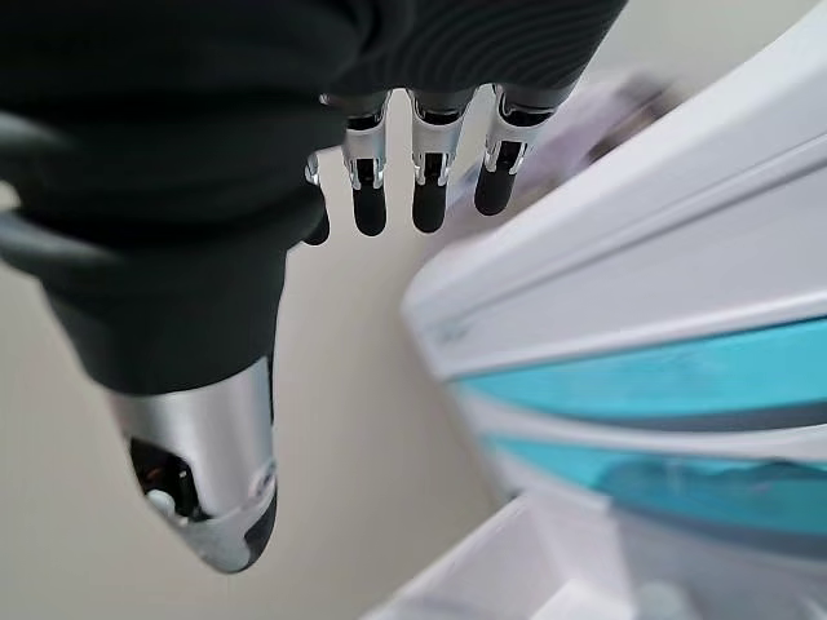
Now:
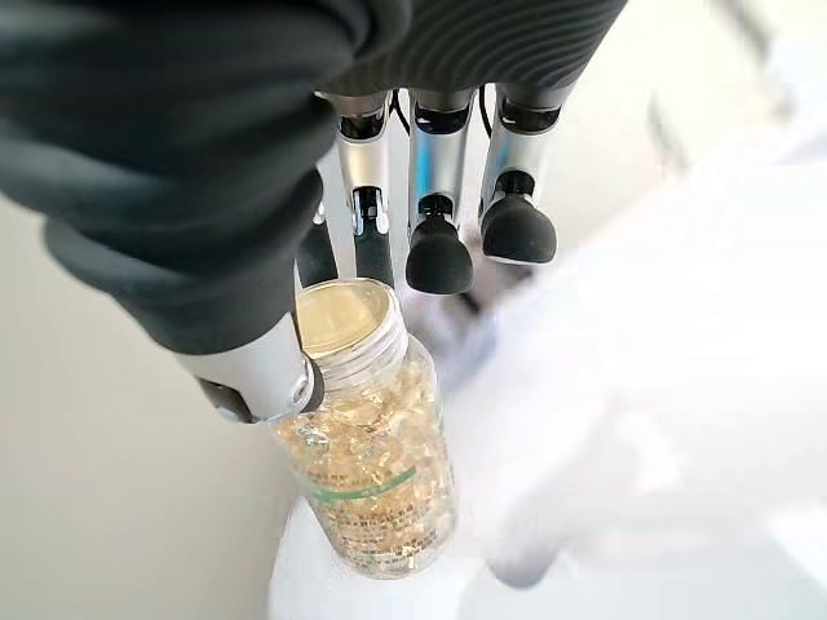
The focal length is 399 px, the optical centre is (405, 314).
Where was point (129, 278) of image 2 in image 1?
on the gripper
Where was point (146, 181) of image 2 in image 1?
on the gripper
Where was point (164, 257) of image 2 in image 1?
on the gripper
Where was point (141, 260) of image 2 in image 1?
on the gripper
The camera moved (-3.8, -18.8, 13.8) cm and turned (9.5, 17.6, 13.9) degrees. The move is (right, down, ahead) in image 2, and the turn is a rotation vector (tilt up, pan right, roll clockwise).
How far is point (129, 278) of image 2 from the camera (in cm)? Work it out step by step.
In image 1: it moves with the camera, so can't triangulate
Estimated depth ≈ 4.4 cm
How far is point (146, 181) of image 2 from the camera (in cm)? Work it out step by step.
In image 1: it moves with the camera, so can't triangulate
Estimated depth ≈ 3.9 cm
